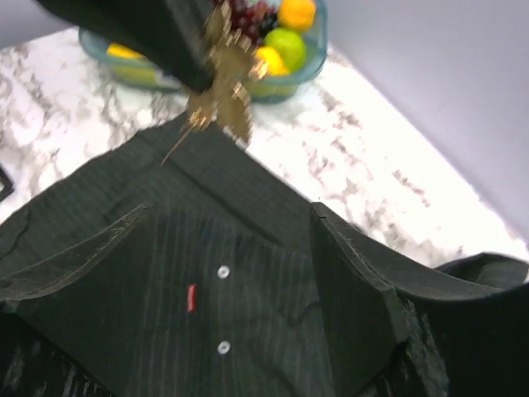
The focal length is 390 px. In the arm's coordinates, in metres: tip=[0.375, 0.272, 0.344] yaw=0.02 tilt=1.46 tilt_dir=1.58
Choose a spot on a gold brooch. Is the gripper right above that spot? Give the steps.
Gold brooch: pixel (226, 104)
Where the gripper would land: (219, 347)
Error right in the picture: about -0.004 m
Error up in the picture: about 0.020 m
Picture right, in the arm's axes = (cos(yaw), sin(yaw)) = (cos(0.02), sin(0.02)) = (1.000, 0.020)
Picture up, in the arm's axes = (-sin(yaw), cos(yaw)) = (-0.020, 1.000)
Move = error right * picture right + error up * picture up = -0.004 * (1.000, 0.020) + 0.020 * (-0.020, 1.000) = (-0.004, 0.020) m
Goal = tip + move = (0.375, 0.272) + (-0.004, 0.020) = (0.371, 0.292) m
Length of the move = sqrt((-0.004)^2 + 0.020^2) = 0.02040 m
Lined up (within 0.02 m)? 0.02040 >= 0.02, so no
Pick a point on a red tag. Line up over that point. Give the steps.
Red tag: pixel (190, 287)
Where the gripper would land: (219, 347)
Error right in the picture: about -0.031 m
Error up in the picture: about 0.047 m
Picture right, in the arm's axes = (cos(yaw), sin(yaw)) = (cos(0.02), sin(0.02)) = (1.000, 0.020)
Picture up, in the arm's axes = (-sin(yaw), cos(yaw)) = (-0.020, 1.000)
Move = error right * picture right + error up * picture up = -0.031 * (1.000, 0.020) + 0.047 * (-0.020, 1.000) = (-0.032, 0.046) m
Goal = tip + move = (0.375, 0.272) + (-0.032, 0.046) = (0.343, 0.318) m
Length of the move = sqrt((-0.032)^2 + 0.046^2) = 0.056 m
Lined up before moving (within 0.02 m)? 0.056 >= 0.02, so no
